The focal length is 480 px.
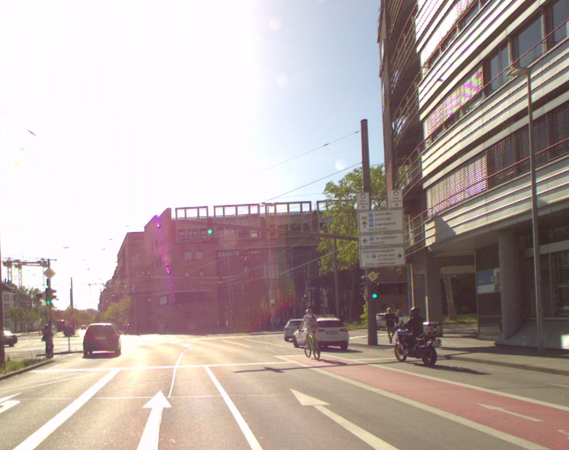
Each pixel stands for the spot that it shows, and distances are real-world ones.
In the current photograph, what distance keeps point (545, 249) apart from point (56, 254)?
1931 centimetres

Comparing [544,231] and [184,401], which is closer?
[184,401]

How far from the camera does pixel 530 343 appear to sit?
18.1 metres

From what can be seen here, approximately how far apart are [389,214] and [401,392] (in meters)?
17.4

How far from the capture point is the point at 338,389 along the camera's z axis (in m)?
10.2

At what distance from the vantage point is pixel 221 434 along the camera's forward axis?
5.95m

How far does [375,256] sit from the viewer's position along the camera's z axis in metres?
26.2

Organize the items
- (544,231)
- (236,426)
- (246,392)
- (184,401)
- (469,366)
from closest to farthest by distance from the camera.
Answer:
1. (236,426)
2. (184,401)
3. (246,392)
4. (469,366)
5. (544,231)

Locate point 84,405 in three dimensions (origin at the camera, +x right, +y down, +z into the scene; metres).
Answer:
(-3.58, 3.15, 7.76)

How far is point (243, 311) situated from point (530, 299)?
59.8m

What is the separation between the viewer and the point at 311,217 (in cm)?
8274

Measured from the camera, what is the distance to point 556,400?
9.06 metres

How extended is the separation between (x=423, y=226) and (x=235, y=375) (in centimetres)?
1618

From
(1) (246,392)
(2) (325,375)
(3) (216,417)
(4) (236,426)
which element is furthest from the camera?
(2) (325,375)

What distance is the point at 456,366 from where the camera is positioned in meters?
14.4

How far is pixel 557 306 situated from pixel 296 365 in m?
9.32

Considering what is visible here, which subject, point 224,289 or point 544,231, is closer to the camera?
point 544,231

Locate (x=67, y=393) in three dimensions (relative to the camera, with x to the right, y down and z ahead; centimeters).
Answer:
(-457, 344, 909)

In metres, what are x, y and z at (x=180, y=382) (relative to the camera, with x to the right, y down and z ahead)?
(-2.53, 3.75, 11.14)

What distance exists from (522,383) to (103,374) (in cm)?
1018

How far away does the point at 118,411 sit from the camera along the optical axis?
286 inches

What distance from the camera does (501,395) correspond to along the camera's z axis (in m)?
9.43

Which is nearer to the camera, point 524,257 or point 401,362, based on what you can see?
point 401,362
